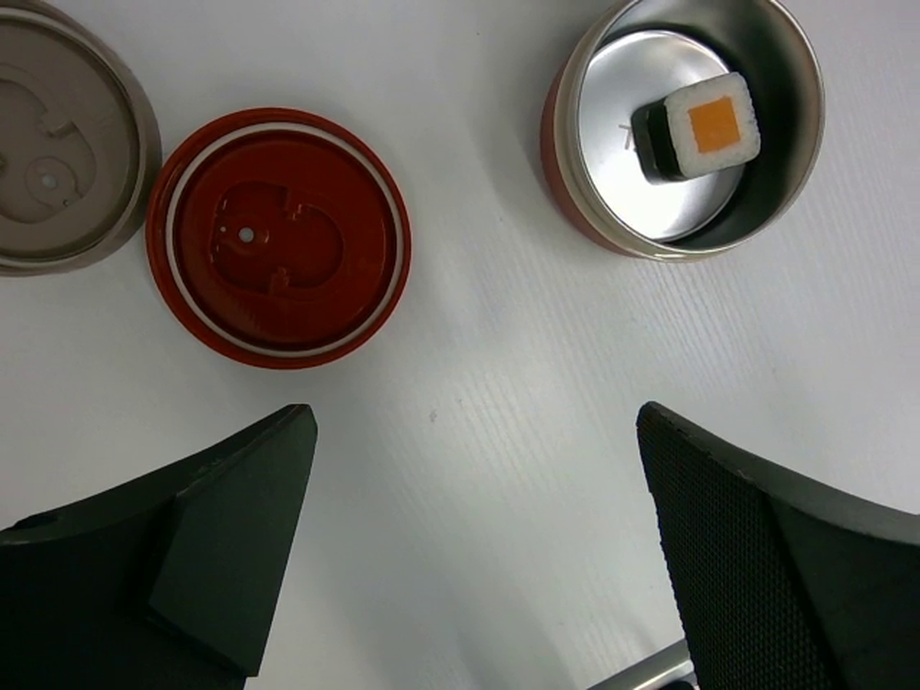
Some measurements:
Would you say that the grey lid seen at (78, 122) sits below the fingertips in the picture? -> no
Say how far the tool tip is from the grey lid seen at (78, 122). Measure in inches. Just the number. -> 9.1
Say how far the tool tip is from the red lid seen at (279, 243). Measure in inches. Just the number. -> 6.4
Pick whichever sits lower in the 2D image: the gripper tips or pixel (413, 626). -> pixel (413, 626)
